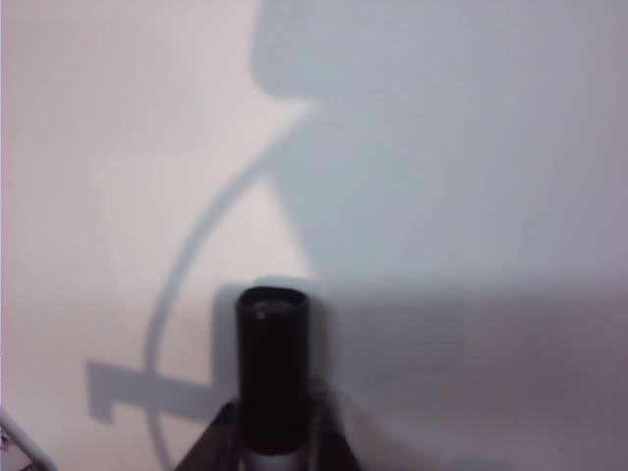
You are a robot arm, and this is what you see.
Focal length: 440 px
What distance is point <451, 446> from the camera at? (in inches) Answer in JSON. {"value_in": 4}
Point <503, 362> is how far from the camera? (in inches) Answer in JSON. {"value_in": 3}
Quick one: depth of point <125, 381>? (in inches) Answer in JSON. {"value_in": 5}
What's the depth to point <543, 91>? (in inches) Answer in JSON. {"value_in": 3}
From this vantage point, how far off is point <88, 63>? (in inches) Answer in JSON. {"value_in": 4}
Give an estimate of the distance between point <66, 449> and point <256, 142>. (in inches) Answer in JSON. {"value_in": 4}
